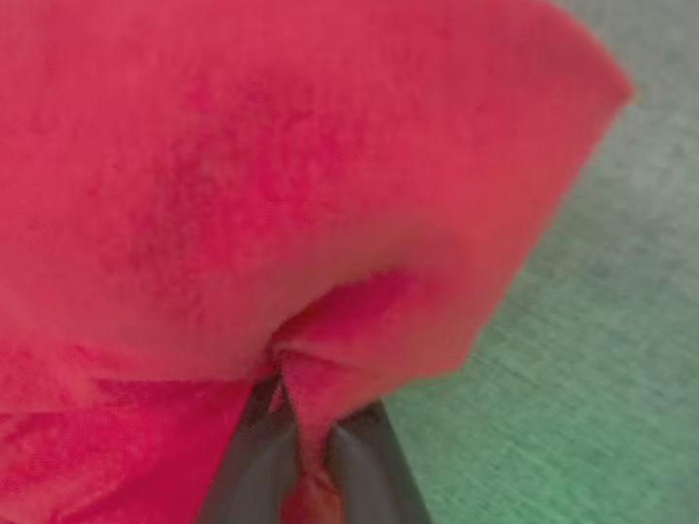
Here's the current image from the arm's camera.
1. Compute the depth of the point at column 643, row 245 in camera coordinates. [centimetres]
about 9.1 cm
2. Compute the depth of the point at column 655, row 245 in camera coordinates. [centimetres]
about 9.1 cm
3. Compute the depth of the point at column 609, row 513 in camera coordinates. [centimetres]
about 9.6 cm
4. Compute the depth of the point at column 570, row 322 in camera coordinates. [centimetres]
about 9.4 cm
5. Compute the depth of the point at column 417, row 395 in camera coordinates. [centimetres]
about 9.9 cm
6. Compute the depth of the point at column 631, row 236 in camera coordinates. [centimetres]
about 9.1 cm
